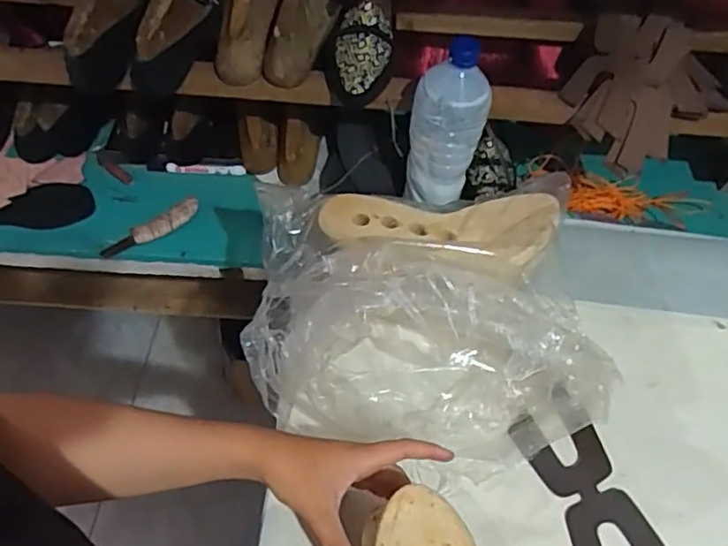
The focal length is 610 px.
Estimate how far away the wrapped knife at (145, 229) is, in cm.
85.9
